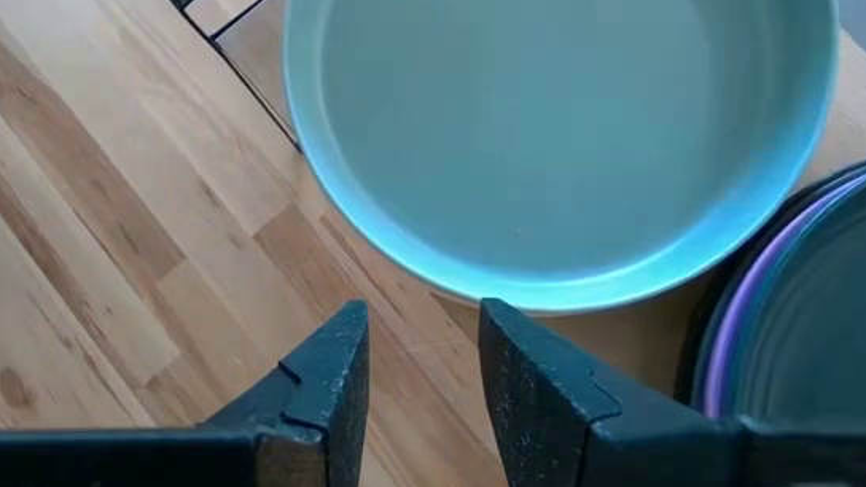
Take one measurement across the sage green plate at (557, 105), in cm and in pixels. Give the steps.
Actual span ≈ 16.7 cm
Edges: (295, 128), (822, 128)
Span in pixels = 822 - 295 = 527 px
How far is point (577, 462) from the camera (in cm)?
6.4
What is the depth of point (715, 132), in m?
0.17
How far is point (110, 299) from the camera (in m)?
0.36
